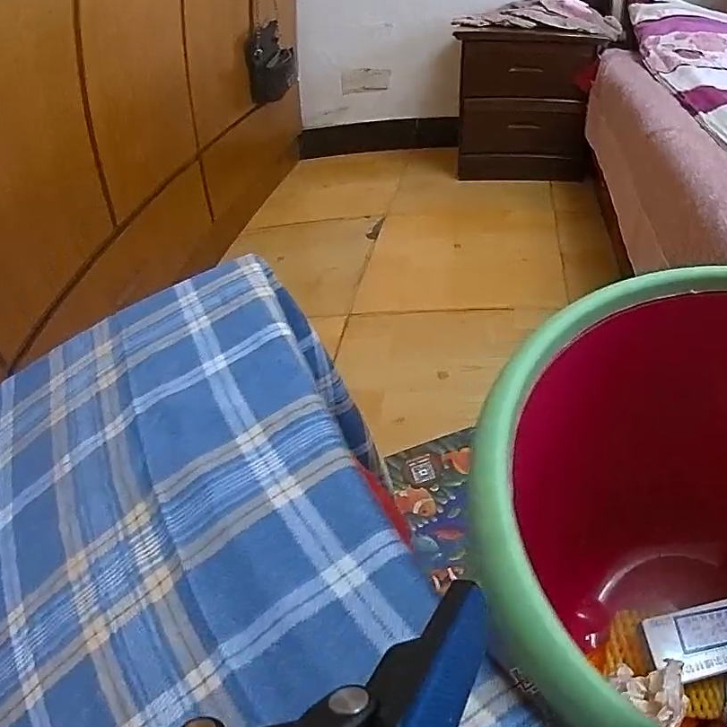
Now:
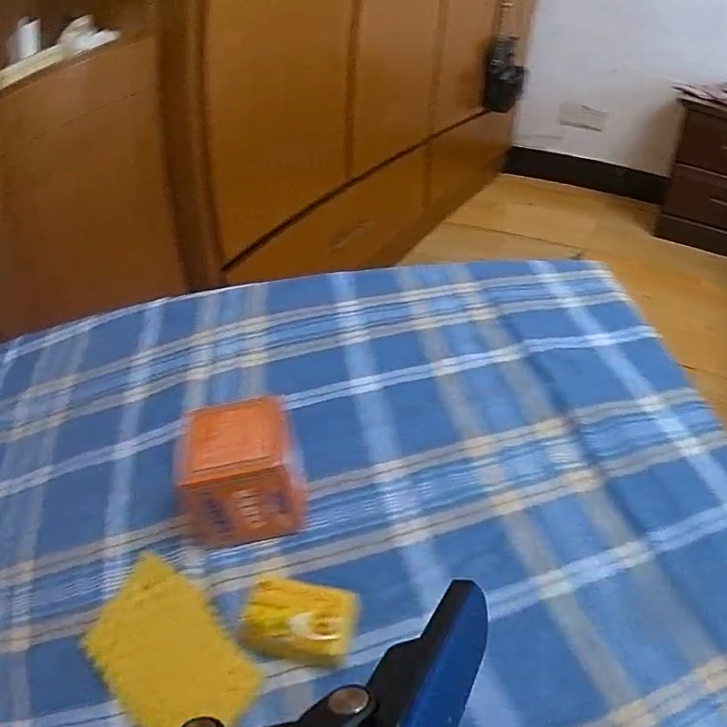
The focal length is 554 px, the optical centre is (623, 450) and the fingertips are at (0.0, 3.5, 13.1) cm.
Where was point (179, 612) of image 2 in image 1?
out of view
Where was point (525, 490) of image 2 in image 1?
[110, 613]
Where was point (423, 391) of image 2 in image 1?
[43, 508]
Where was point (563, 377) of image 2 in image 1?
[154, 439]
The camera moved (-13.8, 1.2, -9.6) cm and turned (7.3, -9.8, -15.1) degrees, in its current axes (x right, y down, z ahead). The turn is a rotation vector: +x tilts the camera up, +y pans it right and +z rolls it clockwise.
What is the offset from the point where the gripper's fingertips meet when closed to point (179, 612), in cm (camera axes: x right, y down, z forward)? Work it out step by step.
In image 1: out of view, so can't triangulate
Depth ≈ 15.6 cm
Right of the camera ≈ -17.2 cm
Down from the camera ≈ 6.3 cm
From the fingertips = (right, down, depth) − fingertips = (-17.2, 6.3, 15.6) − (0.0, 3.5, 13.1) = (-17.2, 2.8, 2.5) cm
Between the fingers? no
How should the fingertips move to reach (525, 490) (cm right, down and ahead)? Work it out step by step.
In image 1: (110, 613)
Lens distortion: too large to triangulate
Depth ≈ 25.7 cm
Right of the camera = (x − centre x) × depth ÷ focal length = (525 − 623) × 25.7 ÷ 554 = -4.5 cm
Down from the camera = (y − centre y) × depth ÷ focal length = (490 − 450) × 25.7 ÷ 554 = 1.9 cm
From the fingertips = (right, down, depth) − fingertips = (-4.5, 1.9, 25.7) − (0.0, 3.5, 13.1) = (-4.5, -1.6, 12.6) cm
Between the fingers? no
